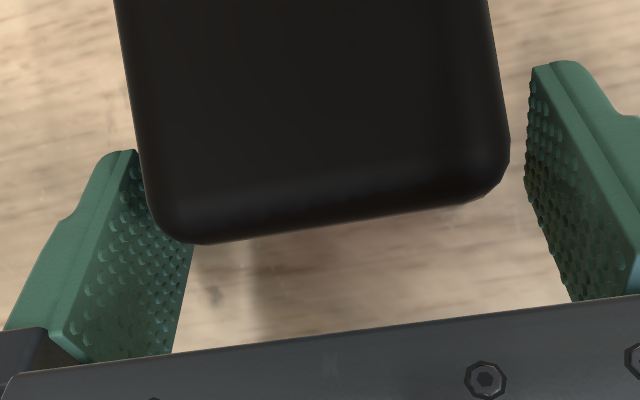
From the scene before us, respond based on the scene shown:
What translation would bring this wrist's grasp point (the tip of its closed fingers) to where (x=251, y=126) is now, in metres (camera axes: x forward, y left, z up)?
(-0.037, 0.017, 0.005)

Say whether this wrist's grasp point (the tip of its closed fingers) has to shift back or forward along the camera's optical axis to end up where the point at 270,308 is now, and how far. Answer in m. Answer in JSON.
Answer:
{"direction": "forward", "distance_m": 0.032}

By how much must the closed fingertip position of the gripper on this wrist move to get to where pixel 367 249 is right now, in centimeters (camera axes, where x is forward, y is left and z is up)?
(2.6, -1.0, -2.4)

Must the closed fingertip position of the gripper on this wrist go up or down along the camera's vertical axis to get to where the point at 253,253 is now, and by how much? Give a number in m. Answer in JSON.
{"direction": "down", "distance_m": 0.026}

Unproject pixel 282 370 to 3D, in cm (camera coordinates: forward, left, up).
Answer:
(6.6, 0.5, -2.2)

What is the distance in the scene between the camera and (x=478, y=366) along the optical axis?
2.37 inches

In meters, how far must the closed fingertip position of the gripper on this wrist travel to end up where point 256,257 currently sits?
0.049

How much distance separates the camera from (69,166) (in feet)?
0.570

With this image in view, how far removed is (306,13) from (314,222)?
0.039 m

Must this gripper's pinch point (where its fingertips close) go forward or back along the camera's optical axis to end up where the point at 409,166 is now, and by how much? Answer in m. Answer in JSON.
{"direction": "back", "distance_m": 0.041}

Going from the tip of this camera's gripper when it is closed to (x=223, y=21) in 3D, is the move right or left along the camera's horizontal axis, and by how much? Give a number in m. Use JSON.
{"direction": "left", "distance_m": 0.022}

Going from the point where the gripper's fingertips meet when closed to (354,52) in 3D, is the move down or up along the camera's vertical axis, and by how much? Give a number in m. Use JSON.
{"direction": "up", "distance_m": 0.018}

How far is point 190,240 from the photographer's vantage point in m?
0.102

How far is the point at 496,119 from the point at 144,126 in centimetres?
6.7

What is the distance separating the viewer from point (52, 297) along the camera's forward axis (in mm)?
95

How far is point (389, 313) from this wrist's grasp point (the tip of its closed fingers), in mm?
54

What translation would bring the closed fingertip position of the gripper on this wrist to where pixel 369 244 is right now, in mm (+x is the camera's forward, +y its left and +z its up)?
(26, -11, -23)

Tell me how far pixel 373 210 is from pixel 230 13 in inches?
1.80

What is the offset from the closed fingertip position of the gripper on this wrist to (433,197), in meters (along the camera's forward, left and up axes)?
(-0.038, -0.017, -0.008)

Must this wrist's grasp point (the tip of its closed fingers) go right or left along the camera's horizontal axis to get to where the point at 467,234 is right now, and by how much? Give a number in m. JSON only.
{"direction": "right", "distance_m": 0.040}
